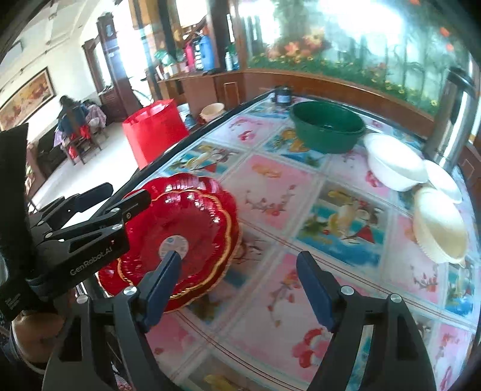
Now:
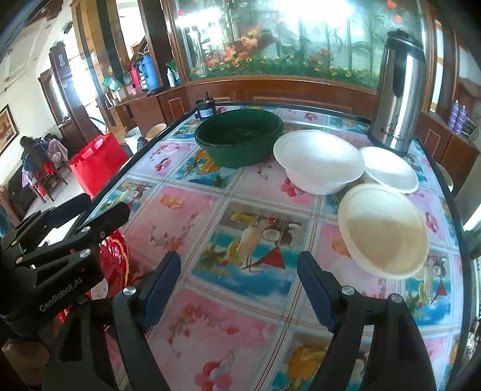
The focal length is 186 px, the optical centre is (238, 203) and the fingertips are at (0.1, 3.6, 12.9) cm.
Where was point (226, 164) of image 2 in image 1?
[316, 148]
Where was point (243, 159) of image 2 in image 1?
[335, 147]
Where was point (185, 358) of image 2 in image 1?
[285, 326]
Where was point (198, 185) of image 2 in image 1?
[291, 160]
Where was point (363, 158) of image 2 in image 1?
[426, 169]
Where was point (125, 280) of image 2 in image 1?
[225, 238]
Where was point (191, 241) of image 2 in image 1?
[292, 209]
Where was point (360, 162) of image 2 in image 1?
[425, 171]
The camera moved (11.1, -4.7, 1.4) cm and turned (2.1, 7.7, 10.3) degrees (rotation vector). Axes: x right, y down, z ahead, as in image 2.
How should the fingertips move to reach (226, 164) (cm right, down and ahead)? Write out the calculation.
Same point in image 1: (316, 148)
Lens distortion: too large to triangulate
Depth ~ 34.1 cm
Right of the camera = (x - centre x) * depth / focal length = (226 - 238) * 34.1 / 186 = -2.2 cm
Down from the camera = (y - centre y) * depth / focal length = (164 - 203) * 34.1 / 186 = -7.2 cm
From the fingertips = (right, down, depth) - fingertips = (-2.2, -7.2, 34.1) - (0.1, 3.6, 12.9) = (-2.3, -10.8, 21.2) cm
Between the fingers? no
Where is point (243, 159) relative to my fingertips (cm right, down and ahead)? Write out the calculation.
Same point in image 1: (335, 147)
Lens distortion: too large to triangulate
Depth ~ 32.0 cm
Right of the camera = (x - centre x) * depth / focal length = (243 - 238) * 32.0 / 186 = 0.9 cm
Down from the camera = (y - centre y) * depth / focal length = (159 - 203) * 32.0 / 186 = -7.6 cm
From the fingertips = (right, down, depth) - fingertips = (0.9, -7.6, 32.0) - (0.1, 3.6, 12.9) = (0.8, -11.2, 19.1) cm
Between the fingers? no
